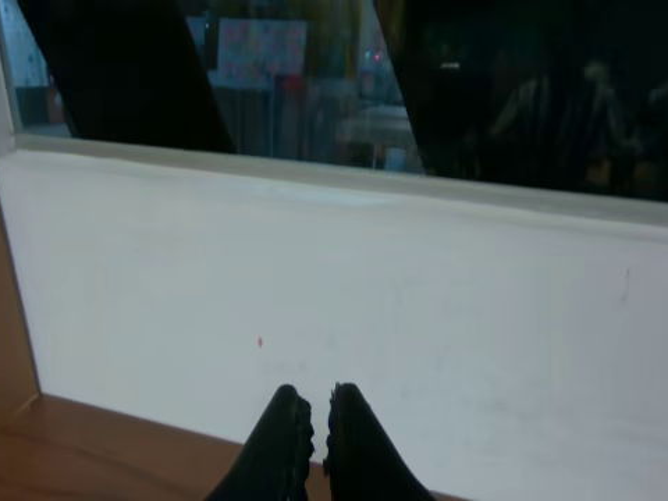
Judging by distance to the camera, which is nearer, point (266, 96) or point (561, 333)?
point (561, 333)

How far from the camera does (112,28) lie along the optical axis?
20.17 inches

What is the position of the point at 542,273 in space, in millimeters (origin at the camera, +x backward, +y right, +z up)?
(-437, 199, -22)

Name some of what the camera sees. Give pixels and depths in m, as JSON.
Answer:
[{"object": "white wall", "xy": [430, 306], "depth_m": 0.474}]

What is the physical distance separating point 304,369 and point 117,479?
0.265m

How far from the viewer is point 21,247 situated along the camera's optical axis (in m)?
0.583

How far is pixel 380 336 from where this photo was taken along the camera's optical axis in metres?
0.499

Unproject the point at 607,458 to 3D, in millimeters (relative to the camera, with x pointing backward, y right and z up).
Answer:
(-486, 291, -222)

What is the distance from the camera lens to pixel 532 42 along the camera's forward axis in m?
0.429

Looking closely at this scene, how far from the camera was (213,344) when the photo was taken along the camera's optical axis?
558 millimetres

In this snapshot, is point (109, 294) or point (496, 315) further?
point (109, 294)

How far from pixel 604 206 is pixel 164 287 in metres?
0.488

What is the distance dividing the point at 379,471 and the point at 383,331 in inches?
17.45

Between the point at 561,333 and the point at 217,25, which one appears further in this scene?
the point at 217,25

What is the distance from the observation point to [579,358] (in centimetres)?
45.6

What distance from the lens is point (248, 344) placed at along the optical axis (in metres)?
0.545

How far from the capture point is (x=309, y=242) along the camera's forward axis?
1.586ft

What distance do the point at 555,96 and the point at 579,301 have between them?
198mm
